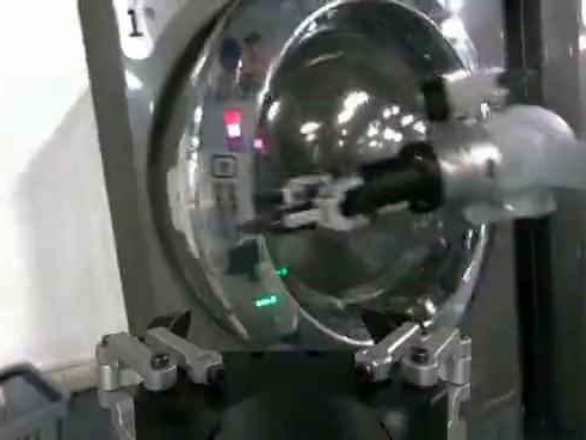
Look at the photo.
Give the depth of the spot at (547, 26) relative to the camera.
=> 64.4 cm
If I'm looking through this camera, how far away is the spot at (526, 347)?
=> 68.6 cm
Depth of the spot at (546, 367) from the viewer?
=> 69.2 cm
Which is nearer in depth, the spot at (584, 301) or the spot at (455, 169)?
=> the spot at (455, 169)
In this picture, how far from the camera is the spot at (500, 373)?
=> 65.1 cm
Distance of the spot at (574, 398) from camera < 100 cm? Answer yes or no.
=> yes
Determine the distance from the spot at (455, 169) to the spot at (500, 373).
=> 45.2 cm
